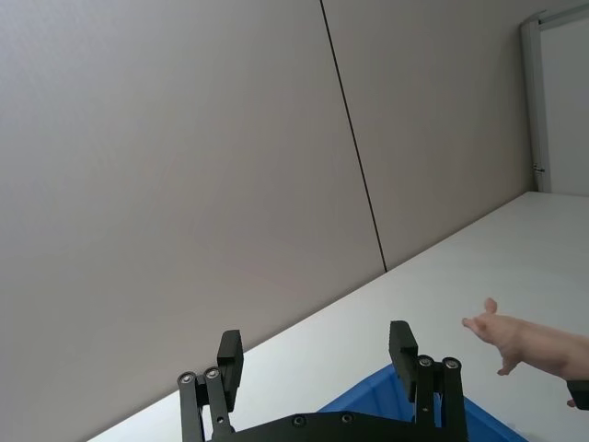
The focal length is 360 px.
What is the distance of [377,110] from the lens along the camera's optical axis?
61.5 centimetres

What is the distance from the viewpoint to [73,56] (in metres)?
0.42

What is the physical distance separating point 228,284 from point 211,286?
26 mm

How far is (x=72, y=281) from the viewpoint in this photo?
44.9cm

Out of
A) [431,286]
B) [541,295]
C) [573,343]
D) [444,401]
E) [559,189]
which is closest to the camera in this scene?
[444,401]

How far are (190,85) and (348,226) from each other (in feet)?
1.09

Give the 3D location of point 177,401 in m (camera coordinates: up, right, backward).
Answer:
(-0.257, -0.165, -0.498)

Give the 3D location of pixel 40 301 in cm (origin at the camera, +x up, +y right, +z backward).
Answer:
(-10.5, -31.0, -43.7)

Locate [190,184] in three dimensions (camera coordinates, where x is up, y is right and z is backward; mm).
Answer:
(43, -144, -498)

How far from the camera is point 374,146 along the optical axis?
2.049 feet

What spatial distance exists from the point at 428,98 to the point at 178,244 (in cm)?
50.2

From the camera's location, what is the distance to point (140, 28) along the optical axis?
1.457 ft

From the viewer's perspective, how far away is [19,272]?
0.42 meters

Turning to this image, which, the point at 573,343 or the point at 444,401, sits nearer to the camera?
the point at 444,401

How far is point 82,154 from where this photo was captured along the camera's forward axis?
0.44m

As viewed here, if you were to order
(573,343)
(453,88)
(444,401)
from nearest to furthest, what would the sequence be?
(444,401), (573,343), (453,88)

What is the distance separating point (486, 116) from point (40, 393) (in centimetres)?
86.8

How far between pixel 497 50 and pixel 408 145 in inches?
11.28

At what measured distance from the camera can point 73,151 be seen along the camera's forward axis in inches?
16.96

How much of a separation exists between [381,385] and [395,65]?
505 millimetres

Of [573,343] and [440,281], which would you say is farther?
[440,281]

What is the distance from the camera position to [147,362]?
50.5 cm

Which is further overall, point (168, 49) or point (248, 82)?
point (248, 82)
